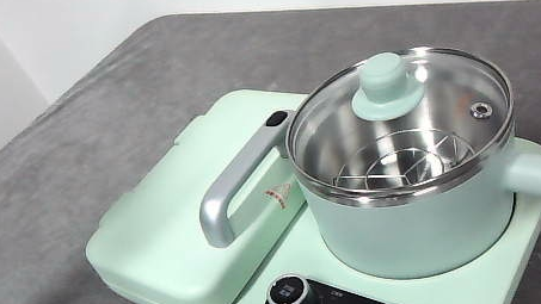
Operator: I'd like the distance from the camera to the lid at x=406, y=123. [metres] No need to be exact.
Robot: About 0.37 metres.
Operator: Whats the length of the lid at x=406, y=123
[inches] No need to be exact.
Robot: My estimate is 6 inches.
